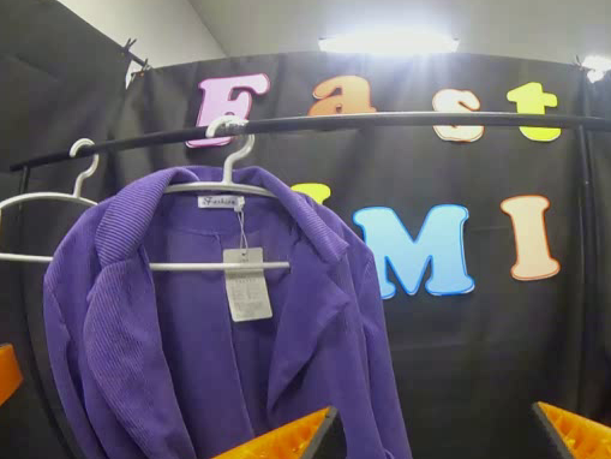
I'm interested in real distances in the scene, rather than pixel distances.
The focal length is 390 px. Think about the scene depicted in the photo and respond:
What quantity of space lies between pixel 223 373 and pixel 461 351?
855 millimetres

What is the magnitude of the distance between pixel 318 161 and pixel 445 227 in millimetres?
458

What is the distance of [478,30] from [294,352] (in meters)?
3.093

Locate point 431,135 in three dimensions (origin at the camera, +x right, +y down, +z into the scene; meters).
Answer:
(0.391, -0.348, 1.159)

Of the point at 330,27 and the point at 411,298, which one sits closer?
the point at 411,298

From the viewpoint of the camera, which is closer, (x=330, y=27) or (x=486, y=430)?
(x=486, y=430)

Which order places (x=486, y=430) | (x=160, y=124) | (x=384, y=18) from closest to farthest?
1. (x=486, y=430)
2. (x=160, y=124)
3. (x=384, y=18)

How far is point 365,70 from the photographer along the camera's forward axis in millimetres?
1247

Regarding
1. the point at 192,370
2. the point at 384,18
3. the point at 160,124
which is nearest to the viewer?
the point at 192,370

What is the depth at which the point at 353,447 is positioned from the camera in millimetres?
452

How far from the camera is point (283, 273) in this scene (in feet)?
1.493

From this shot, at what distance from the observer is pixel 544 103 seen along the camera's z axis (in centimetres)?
111.7

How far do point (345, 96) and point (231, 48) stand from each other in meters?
2.391

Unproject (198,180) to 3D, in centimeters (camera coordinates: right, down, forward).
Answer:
(-12.2, -5.9, 42.0)

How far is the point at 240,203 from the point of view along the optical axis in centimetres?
44.3

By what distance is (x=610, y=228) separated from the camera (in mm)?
905

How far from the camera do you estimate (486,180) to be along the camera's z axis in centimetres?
110.1

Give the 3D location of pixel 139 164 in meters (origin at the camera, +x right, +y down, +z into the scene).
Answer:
(-0.601, -0.249, 1.260)

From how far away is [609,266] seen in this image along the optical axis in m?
0.889

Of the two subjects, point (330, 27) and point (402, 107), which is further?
point (330, 27)

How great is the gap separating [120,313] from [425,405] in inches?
39.93

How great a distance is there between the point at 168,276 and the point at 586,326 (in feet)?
3.822

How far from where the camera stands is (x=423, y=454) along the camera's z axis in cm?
100.6
